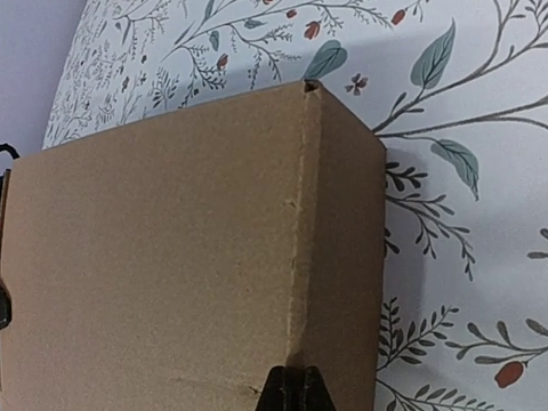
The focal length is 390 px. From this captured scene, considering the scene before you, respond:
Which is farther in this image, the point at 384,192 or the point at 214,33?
the point at 214,33

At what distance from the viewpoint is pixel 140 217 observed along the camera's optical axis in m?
0.15

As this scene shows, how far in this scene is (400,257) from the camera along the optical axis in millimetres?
142

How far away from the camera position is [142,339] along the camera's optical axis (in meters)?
0.14

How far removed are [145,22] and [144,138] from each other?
0.28 meters

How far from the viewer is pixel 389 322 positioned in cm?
14.1

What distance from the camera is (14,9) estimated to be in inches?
23.35

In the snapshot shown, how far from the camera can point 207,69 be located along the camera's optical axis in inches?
10.20

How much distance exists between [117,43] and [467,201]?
0.44 m

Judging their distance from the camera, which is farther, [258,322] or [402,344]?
[402,344]

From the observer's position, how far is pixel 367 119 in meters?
0.16

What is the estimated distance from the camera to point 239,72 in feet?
0.76

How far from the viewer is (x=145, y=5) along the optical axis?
0.39 m

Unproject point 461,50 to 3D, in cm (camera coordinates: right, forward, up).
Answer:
(7.4, 13.3, 6.1)

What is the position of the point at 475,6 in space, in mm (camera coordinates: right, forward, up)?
(82, 130, 81)

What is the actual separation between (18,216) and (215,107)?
188 millimetres

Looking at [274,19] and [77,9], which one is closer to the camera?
[274,19]

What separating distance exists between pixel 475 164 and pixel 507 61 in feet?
0.14

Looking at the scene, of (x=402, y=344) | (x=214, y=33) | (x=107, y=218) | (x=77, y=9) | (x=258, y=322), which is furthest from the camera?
(x=77, y=9)

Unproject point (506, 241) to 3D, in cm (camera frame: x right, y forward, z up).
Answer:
(7.8, 11.4, -1.3)

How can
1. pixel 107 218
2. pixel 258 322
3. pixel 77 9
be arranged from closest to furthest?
1. pixel 258 322
2. pixel 107 218
3. pixel 77 9

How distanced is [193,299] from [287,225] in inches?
1.71

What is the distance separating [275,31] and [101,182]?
0.428 ft
